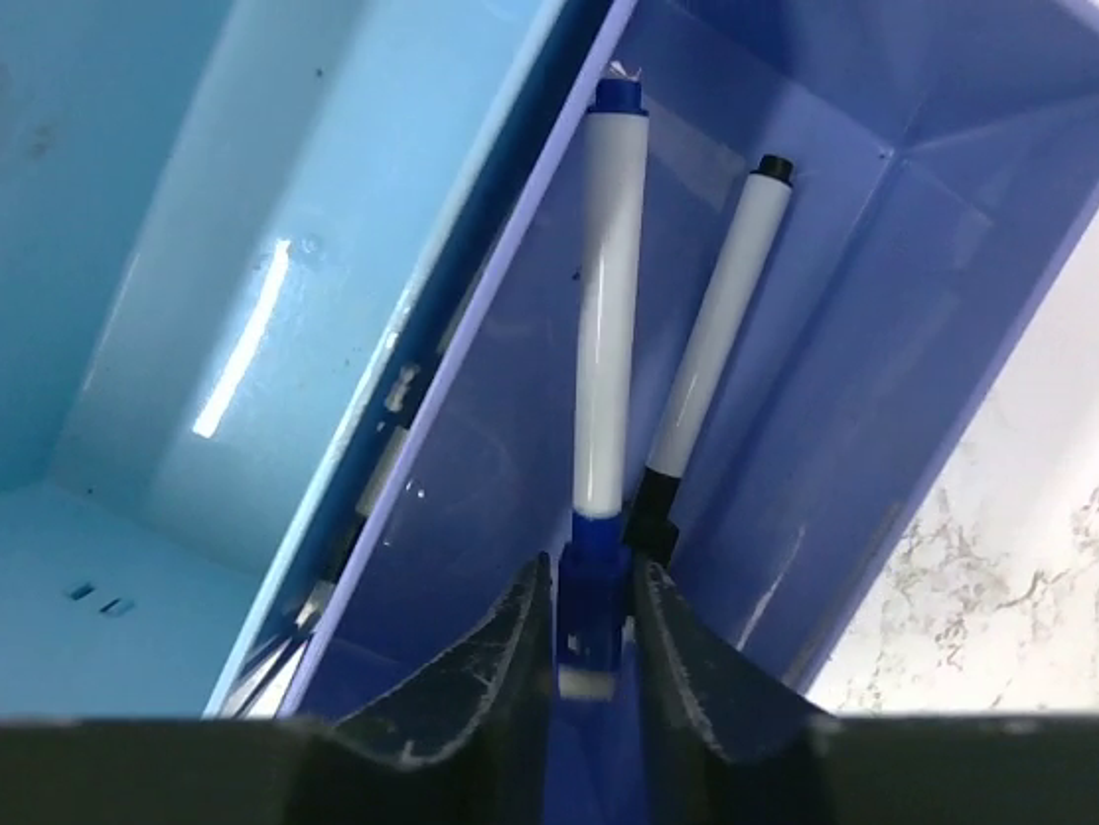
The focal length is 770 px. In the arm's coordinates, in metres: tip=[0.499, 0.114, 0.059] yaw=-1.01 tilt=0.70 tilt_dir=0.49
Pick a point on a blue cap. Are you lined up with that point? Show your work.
Blue cap: at (618, 97)
Spot straight below the gripper: (594, 583)
Offset right in the image ≈ 0.003 m
Offset up in the image ≈ 0.082 m
Image right, in the arm's axes = (cos(yaw), sin(yaw)) = (cos(-1.01), sin(-1.01)) = (0.532, -0.847)
Image up, in the arm's axes = (-sin(yaw), cos(yaw)) = (0.847, 0.532)
Move = offset right × image right + offset up × image up = 0.003 × (0.532, -0.847) + 0.082 × (0.847, 0.532) = (0.071, 0.041) m
New position = tip + move = (0.499, 0.114) + (0.071, 0.041) = (0.570, 0.155) m
Length of the move = √(0.071² + 0.041²) = 0.082 m
Lined up (within 0.02 m)? 0.082 ≥ 0.02, so no
